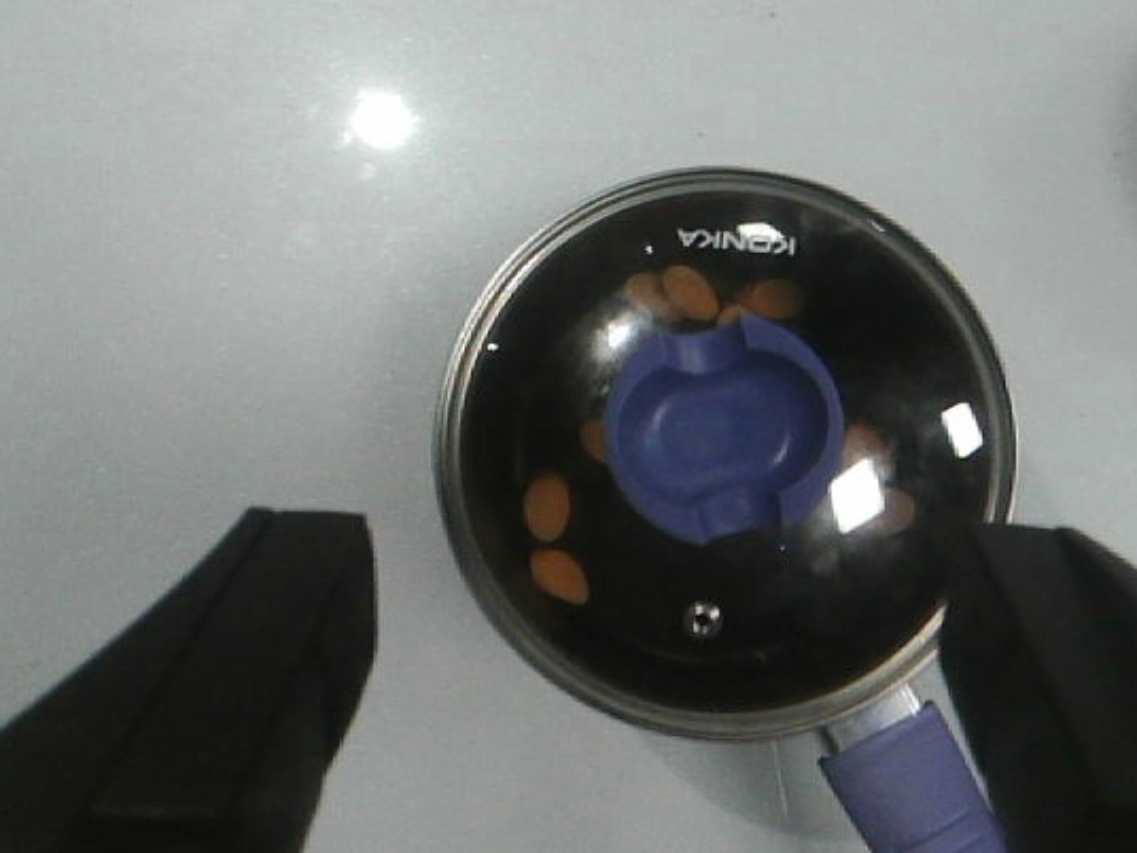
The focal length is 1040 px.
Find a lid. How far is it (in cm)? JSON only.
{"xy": [724, 383], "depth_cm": 26.7}
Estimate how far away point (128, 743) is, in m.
0.07
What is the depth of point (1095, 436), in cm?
38.8
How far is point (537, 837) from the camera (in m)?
0.38
